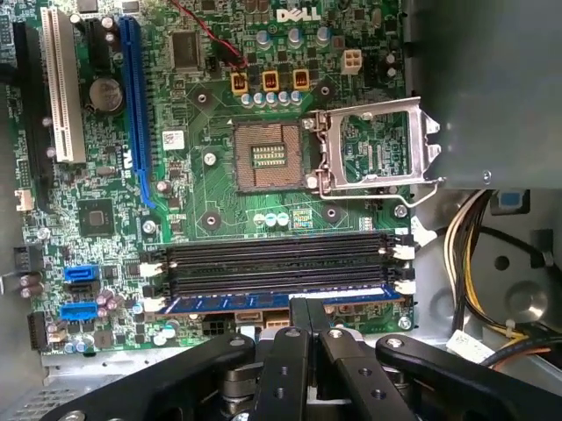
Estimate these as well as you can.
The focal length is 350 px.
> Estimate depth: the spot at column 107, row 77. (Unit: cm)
20.5
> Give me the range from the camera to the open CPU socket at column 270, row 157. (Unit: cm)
21.2
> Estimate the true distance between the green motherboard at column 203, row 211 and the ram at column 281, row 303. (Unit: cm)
7.4
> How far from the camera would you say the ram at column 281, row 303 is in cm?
19.5
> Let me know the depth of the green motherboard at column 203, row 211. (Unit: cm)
21.5
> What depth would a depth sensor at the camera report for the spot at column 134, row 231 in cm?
21.6
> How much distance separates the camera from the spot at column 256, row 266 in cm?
21.4
